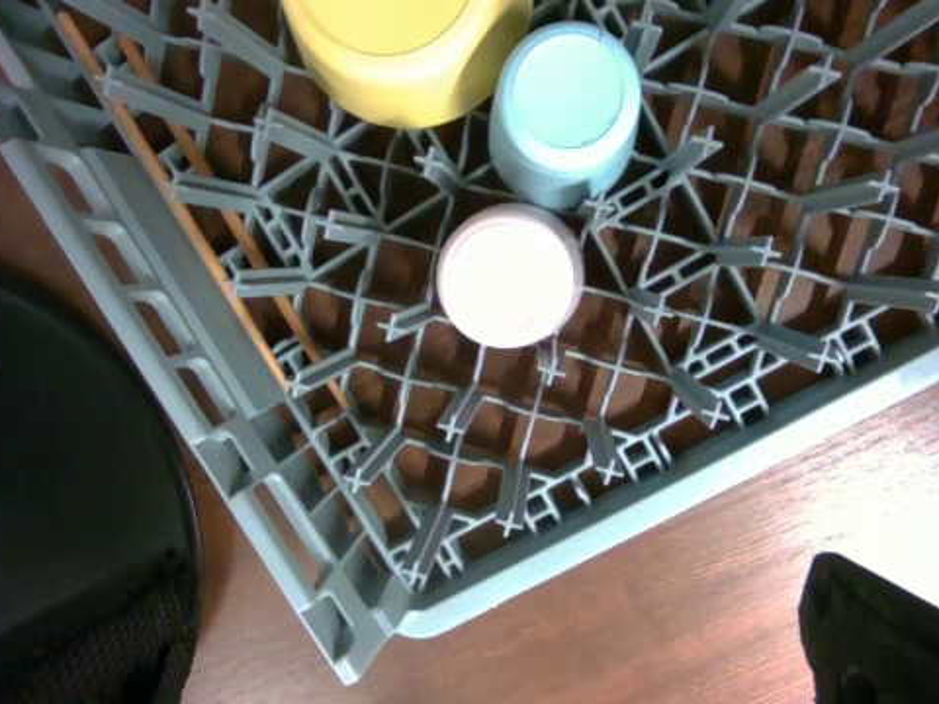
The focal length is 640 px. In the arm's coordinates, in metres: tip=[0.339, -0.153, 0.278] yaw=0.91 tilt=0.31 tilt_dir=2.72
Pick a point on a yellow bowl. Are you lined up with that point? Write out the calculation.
Yellow bowl: pixel (405, 57)
Where the gripper would land: (534, 353)
Error right in the picture: about -0.055 m
Error up in the picture: about 0.136 m
Picture right, in the arm's axes = (cos(yaw), sin(yaw)) = (cos(0.91), sin(0.91)) = (0.614, 0.790)
Picture up, in the arm's axes = (-sin(yaw), cos(yaw)) = (-0.790, 0.614)
Move = error right * picture right + error up * picture up = -0.055 * (0.614, 0.790) + 0.136 * (-0.790, 0.614) = (-0.141, 0.040) m
Goal = tip + move = (0.339, -0.153) + (-0.141, 0.040) = (0.198, -0.113) m
Length of the move = sqrt((-0.141)^2 + 0.040^2) = 0.147 m
Lined up (within 0.02 m)? 0.147 >= 0.02, so no
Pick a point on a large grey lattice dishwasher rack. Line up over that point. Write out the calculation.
Large grey lattice dishwasher rack: pixel (808, 233)
Where the gripper would land: (534, 353)
Error right in the picture: about 0.151 m
Error up in the picture: about 0.068 m
Picture right, in the arm's axes = (cos(yaw), sin(yaw)) = (cos(0.91), sin(0.91)) = (0.614, 0.790)
Picture up, in the arm's axes = (-sin(yaw), cos(yaw)) = (-0.790, 0.614)
Move = error right * picture right + error up * picture up = 0.151 * (0.614, 0.790) + 0.068 * (-0.790, 0.614) = (0.039, 0.161) m
Goal = tip + move = (0.339, -0.153) + (0.039, 0.161) = (0.378, 0.008) m
Length of the move = sqrt(0.039^2 + 0.161^2) = 0.166 m
Lined up to begin with (within 0.02 m)? 0.166 >= 0.02, so no
